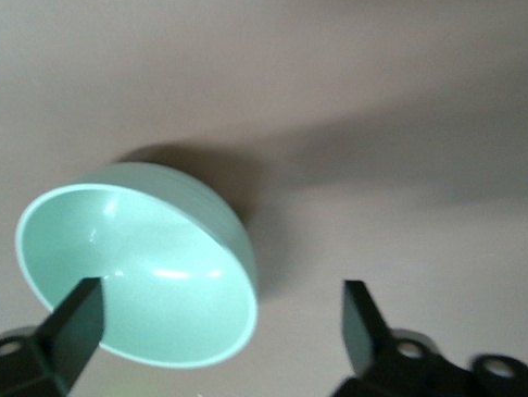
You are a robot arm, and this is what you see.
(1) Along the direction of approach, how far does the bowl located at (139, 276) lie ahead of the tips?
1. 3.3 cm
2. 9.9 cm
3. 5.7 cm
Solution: 2
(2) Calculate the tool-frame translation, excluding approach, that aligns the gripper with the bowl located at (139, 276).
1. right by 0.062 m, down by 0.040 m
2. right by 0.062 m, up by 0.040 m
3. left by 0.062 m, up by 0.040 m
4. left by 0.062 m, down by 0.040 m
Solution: 4
